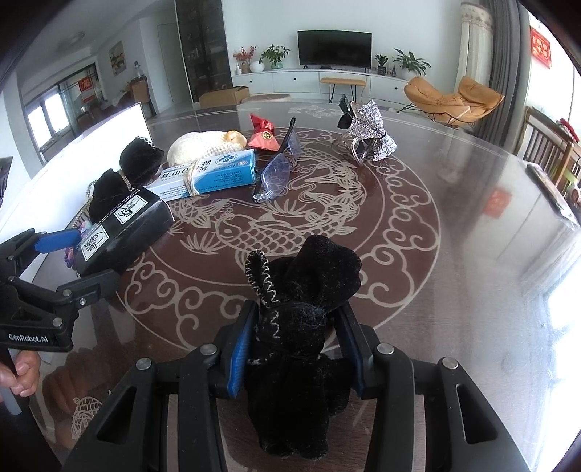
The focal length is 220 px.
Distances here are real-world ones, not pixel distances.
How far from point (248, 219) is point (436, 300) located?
155mm

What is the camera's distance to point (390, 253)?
15.2 cm

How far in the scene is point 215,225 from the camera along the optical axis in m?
0.180

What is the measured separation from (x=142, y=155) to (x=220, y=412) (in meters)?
0.228

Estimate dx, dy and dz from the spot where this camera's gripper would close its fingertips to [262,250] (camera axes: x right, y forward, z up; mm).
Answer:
(-24, 31, 36)

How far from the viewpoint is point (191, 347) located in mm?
115

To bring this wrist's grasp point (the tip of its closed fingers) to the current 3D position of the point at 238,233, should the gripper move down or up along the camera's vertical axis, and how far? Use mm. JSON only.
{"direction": "up", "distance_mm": 49}

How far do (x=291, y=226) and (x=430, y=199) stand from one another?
0.142 meters

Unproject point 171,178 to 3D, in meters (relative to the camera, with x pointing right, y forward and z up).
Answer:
(-0.128, 0.199, 0.074)

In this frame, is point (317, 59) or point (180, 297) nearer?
point (180, 297)

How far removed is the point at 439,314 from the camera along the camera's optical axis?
0.118 metres

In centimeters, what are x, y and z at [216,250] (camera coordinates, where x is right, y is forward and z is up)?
(-5.9, 16.3, 0.0)

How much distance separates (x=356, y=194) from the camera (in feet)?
0.642

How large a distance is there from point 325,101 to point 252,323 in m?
2.701

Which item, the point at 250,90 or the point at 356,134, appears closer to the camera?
the point at 356,134

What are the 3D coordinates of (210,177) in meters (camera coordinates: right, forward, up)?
(-0.080, 0.196, 0.069)

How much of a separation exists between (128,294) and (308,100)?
2.719 m

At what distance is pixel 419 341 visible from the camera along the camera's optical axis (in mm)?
109

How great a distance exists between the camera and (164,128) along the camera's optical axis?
429 mm

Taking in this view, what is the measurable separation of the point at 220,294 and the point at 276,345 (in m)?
0.069

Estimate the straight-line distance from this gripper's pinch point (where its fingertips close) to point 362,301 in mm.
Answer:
41

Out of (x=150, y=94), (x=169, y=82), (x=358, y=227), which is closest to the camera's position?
(x=358, y=227)

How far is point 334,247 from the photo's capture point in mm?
110

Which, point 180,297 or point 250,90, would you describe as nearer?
point 180,297

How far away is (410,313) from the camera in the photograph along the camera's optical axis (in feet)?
0.398

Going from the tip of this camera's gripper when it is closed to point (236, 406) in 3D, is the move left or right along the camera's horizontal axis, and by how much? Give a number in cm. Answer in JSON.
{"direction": "left", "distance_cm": 3.2}

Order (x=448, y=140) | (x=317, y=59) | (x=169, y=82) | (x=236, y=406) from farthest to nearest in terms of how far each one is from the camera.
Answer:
(x=169, y=82) → (x=317, y=59) → (x=448, y=140) → (x=236, y=406)
